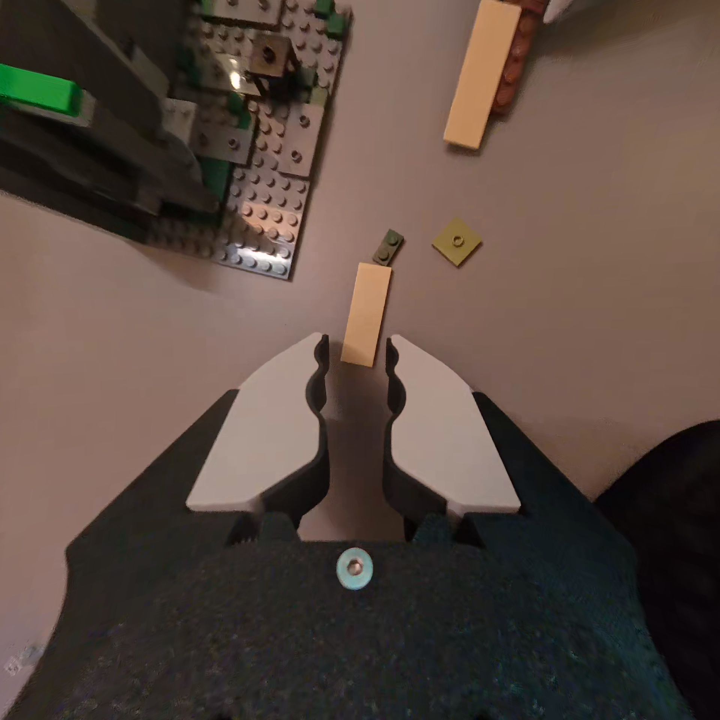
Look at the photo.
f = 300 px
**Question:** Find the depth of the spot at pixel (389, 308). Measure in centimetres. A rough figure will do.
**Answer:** 15

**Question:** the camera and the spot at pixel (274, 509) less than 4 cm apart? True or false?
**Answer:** false

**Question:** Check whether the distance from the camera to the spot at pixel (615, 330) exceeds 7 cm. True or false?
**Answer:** true

